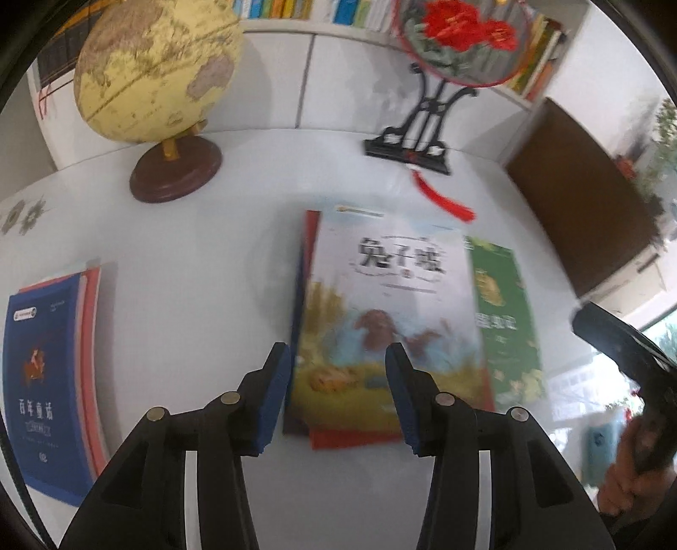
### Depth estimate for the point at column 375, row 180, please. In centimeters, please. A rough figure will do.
Looks like 34 cm.

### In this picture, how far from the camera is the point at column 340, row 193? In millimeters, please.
It's 311 mm away.

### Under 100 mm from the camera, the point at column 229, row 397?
yes

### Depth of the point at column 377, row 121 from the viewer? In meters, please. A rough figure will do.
Looks like 0.39 m.

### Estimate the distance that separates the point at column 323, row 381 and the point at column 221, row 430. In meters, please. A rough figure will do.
Just about 0.13 m.

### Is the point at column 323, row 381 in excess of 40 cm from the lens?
no

